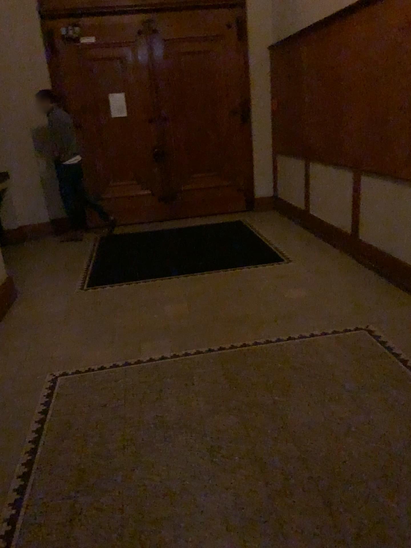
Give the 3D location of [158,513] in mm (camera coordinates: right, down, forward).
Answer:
(-184, 979, 1806)

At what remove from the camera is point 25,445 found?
225cm

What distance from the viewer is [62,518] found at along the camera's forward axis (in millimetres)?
1833

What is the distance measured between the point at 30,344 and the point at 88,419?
1125mm

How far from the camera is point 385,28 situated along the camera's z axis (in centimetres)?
347

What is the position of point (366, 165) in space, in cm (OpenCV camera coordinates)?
(142, -91, 398)

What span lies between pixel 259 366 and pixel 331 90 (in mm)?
3018

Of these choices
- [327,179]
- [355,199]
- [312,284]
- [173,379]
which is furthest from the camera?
[327,179]

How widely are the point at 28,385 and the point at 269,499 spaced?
5.46 feet

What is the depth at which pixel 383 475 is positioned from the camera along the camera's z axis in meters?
1.90

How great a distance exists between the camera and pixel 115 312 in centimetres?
373

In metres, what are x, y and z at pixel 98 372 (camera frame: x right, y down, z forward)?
(-0.67, 0.66, 2.86)

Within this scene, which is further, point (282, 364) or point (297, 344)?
point (297, 344)

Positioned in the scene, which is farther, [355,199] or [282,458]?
[355,199]

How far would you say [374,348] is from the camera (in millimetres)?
2834

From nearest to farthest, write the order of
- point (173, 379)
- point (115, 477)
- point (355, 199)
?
1. point (115, 477)
2. point (173, 379)
3. point (355, 199)

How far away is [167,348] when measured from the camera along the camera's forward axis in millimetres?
3086

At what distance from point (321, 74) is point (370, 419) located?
12.0 feet

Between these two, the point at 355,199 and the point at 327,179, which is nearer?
the point at 355,199

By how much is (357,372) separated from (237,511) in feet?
3.86

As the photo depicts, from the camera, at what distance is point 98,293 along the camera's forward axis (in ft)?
13.6

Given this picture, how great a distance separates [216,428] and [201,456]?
205mm

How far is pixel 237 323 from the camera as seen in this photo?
3.36m
